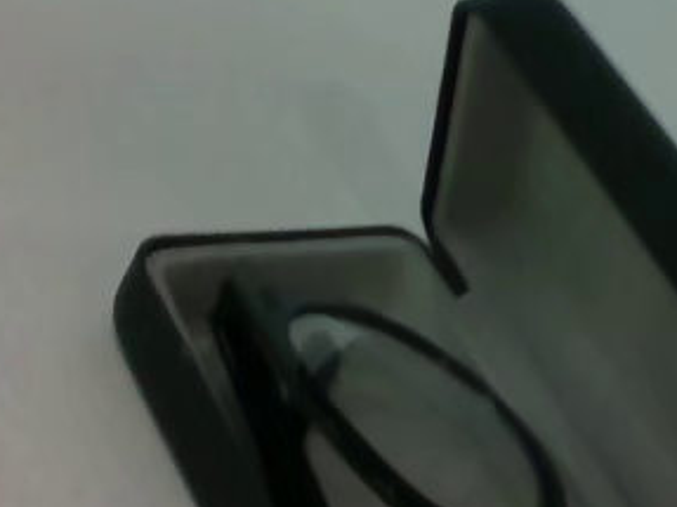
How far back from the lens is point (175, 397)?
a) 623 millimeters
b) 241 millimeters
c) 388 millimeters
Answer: b
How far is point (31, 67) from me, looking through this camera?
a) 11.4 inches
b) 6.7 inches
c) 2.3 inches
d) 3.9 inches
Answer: a
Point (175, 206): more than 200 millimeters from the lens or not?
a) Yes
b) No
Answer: a
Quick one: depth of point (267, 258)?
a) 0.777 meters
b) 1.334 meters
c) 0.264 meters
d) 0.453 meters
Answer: c
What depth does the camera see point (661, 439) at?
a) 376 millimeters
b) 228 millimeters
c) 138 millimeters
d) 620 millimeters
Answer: b
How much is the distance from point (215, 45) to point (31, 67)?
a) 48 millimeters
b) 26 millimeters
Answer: a
